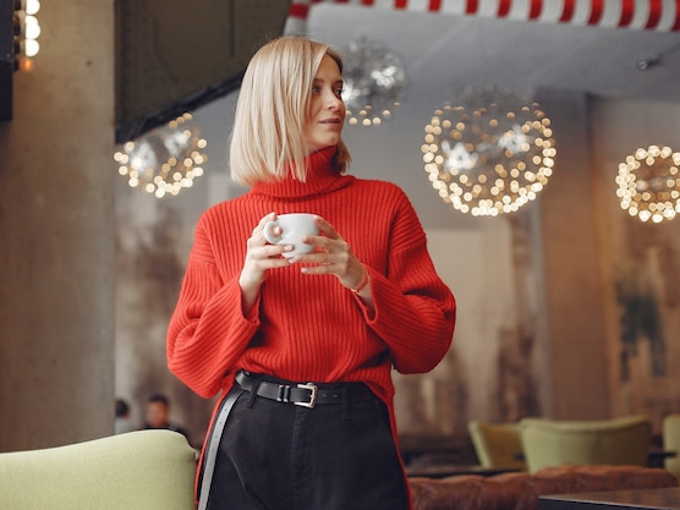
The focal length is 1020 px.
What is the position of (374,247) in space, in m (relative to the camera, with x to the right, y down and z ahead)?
(0.07, -0.01, 1.90)

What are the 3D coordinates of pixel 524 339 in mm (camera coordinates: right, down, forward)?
(2029, 931, 11226)

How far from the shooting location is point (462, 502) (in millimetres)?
3696

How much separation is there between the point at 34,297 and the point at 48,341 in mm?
161

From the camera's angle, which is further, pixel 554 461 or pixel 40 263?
pixel 554 461

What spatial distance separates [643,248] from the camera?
38.5 feet

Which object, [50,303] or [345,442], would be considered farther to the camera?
[50,303]

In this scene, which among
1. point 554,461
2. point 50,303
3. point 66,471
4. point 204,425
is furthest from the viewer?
point 204,425

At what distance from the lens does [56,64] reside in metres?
3.65

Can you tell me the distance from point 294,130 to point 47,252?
1952 millimetres

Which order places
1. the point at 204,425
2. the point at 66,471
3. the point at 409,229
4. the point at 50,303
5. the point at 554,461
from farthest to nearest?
the point at 204,425 > the point at 554,461 > the point at 50,303 > the point at 409,229 > the point at 66,471

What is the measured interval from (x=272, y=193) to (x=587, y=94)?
10.4 m

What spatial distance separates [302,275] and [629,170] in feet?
23.0

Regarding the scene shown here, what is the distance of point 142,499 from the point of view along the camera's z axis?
5.39 feet

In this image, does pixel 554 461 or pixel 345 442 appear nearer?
pixel 345 442

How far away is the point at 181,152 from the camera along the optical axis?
7363mm

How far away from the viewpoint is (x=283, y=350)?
178 centimetres

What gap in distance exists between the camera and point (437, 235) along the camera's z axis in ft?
36.3

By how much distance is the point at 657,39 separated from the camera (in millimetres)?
10015

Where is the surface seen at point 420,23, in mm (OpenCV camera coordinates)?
(746, -2152, 9465)

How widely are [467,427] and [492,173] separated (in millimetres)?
4080

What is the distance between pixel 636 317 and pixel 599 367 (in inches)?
28.6

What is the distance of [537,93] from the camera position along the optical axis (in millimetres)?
11447
